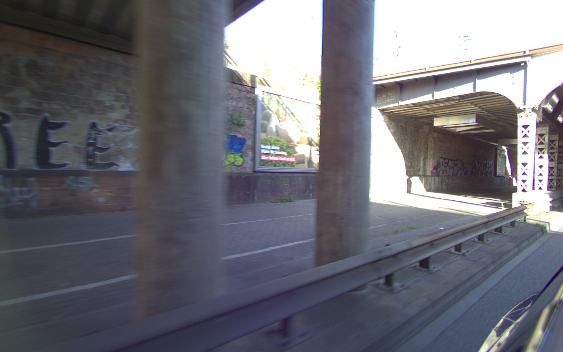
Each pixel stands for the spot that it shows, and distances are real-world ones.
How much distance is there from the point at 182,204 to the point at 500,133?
26.9 m

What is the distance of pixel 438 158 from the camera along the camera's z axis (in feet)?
66.3

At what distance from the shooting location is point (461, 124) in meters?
16.2

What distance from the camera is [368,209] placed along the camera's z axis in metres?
9.53

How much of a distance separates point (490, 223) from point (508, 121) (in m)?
17.3

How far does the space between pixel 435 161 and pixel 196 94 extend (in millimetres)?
21330

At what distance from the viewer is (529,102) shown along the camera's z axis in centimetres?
1040

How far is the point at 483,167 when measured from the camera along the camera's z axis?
88.3ft

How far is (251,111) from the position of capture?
32.8 ft

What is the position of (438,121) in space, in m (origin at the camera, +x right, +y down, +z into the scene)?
(8.64, -2.66, 15.61)

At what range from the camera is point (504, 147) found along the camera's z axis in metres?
30.8

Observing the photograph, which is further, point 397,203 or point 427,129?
point 427,129

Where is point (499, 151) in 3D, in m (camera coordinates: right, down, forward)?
(22.56, -2.10, 29.61)

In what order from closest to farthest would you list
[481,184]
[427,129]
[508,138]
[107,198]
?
[107,198]
[427,129]
[508,138]
[481,184]

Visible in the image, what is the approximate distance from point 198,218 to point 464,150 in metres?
24.0

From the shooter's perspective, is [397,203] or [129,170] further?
[397,203]

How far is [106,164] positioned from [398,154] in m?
14.6

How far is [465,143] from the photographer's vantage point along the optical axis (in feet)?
77.5

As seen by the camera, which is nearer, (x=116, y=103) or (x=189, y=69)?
(x=189, y=69)

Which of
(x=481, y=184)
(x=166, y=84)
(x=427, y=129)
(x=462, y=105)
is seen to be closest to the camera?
(x=166, y=84)

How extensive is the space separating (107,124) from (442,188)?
20812mm

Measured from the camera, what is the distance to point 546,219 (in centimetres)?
864

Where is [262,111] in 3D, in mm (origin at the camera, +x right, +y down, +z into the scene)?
(-517, -2072, 10190)
